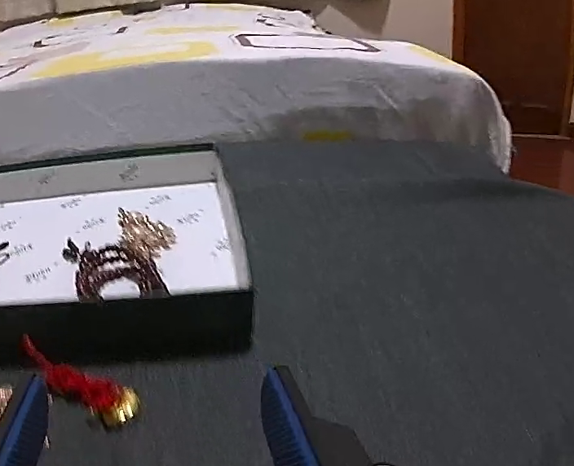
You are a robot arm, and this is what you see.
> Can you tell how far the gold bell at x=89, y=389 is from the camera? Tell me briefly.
Looks like 20.6 centimeters.
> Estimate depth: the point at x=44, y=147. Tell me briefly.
56.2 centimeters from the camera.
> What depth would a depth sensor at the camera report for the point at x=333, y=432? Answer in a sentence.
The depth is 9.4 centimeters.
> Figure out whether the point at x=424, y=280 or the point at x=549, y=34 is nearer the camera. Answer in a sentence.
The closer one is the point at x=424, y=280.
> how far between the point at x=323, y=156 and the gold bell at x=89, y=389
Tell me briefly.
~38.9 centimeters
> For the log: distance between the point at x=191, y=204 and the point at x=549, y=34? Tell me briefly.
Roughly 249.0 centimeters in a straight line.
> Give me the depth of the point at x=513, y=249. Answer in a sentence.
I'd say 34.2 centimeters.
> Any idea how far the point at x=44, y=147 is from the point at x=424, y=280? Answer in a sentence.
My estimate is 48.1 centimeters.
